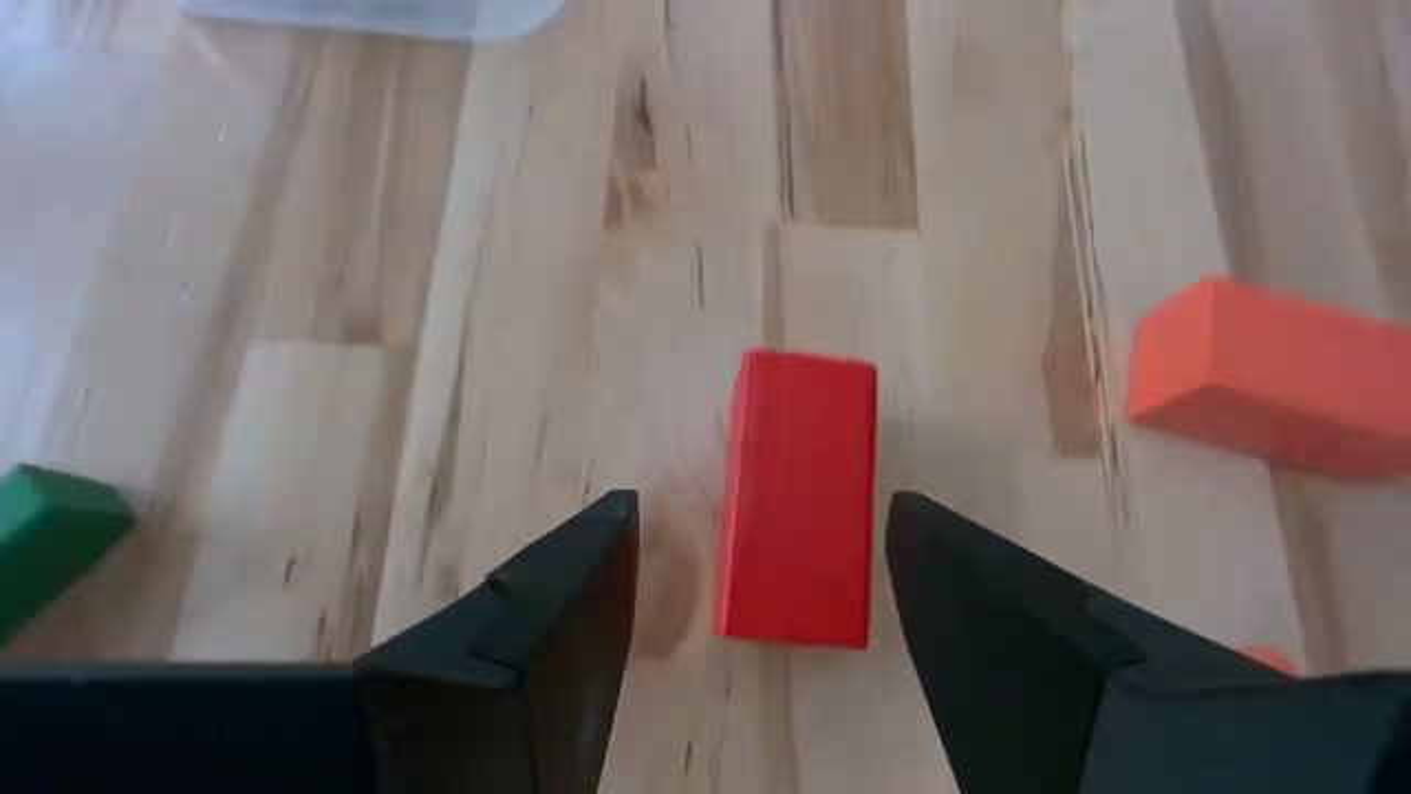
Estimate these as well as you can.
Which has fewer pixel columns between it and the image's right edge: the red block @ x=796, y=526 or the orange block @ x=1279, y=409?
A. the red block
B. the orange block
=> B.
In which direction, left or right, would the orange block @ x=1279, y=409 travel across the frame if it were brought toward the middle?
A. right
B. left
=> B.
